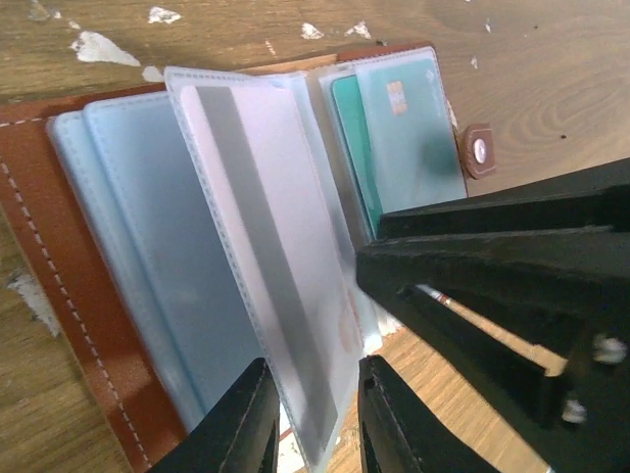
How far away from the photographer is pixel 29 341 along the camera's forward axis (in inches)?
3.31

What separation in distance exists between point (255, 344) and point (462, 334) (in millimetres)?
56

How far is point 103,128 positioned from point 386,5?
12.2cm

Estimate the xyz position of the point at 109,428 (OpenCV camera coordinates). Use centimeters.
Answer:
(-4.8, 4.5, 9.3)

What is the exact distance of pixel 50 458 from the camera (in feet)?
0.28

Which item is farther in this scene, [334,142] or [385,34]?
[385,34]

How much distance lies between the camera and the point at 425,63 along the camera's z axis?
15.0cm

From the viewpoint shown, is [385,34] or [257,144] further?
[385,34]

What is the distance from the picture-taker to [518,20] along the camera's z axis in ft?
0.74

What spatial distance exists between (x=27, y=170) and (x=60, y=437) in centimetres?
5.8

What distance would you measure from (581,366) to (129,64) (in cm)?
12.4

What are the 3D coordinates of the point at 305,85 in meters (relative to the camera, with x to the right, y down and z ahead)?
(-0.003, -0.046, 0.122)

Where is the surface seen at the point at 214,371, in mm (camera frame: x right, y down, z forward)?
(-26, 35, 103)

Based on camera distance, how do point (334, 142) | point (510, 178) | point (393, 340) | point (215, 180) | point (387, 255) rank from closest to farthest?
point (215, 180) < point (387, 255) < point (334, 142) < point (393, 340) < point (510, 178)

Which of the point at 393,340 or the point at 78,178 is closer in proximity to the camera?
the point at 78,178

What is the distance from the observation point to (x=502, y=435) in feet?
0.68

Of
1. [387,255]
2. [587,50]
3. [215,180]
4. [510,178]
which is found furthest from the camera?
[587,50]

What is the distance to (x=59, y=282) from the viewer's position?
8.5 cm

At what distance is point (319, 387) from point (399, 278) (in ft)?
0.12

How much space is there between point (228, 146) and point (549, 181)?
8.7 centimetres

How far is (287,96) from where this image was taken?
0.377 feet

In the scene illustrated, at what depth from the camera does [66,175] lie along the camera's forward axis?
8.4cm

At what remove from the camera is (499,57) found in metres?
0.21
